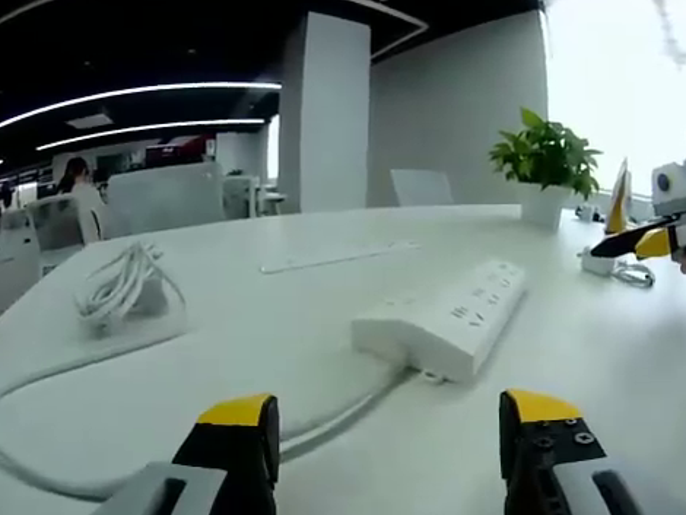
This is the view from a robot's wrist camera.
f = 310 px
Going straight from the surface at (170, 381) to the surface at (536, 105) covers 275 cm.
From the lens, the surface at (561, 143) is about 71 cm away.
Behind the surface at (323, 301), at a greater camera distance, sits the surface at (321, 178), by 246 cm.
The distance from the camera to the surface at (536, 105) comes out to 193 cm.
Comparing the surface at (609, 59) and the surface at (170, 381), the more distant object is the surface at (609, 59).
